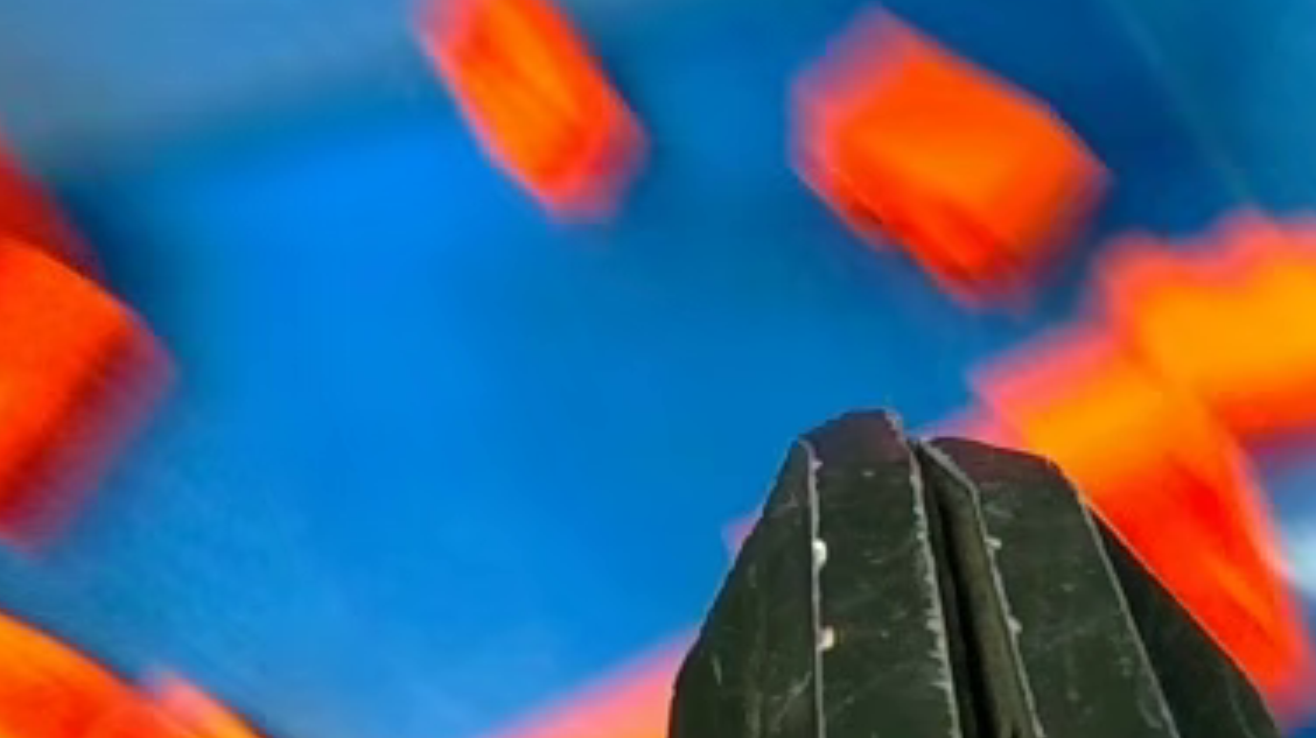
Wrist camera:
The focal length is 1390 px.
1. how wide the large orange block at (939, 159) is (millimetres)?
25 millimetres
